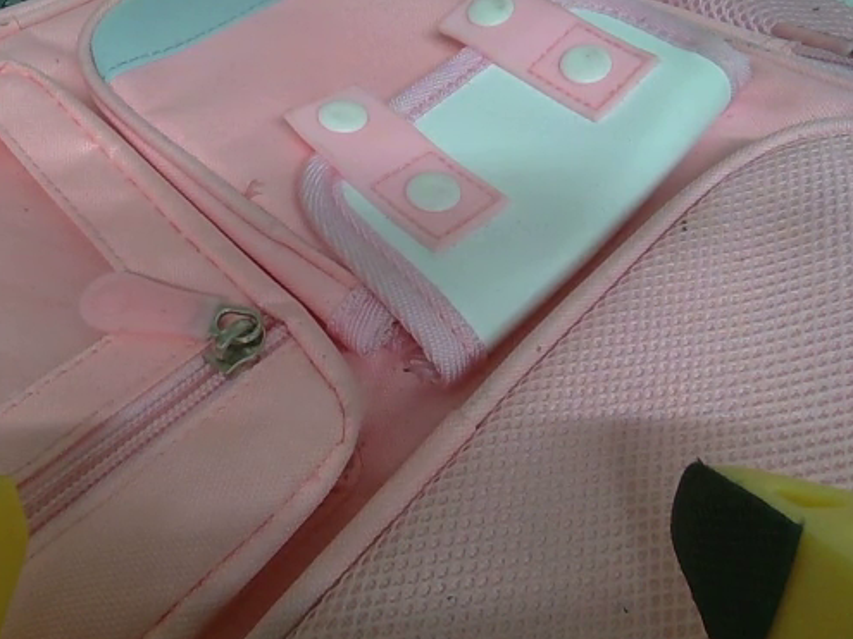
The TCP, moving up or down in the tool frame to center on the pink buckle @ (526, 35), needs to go 4.6 cm up.
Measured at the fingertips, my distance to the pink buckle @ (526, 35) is 14.0 cm.
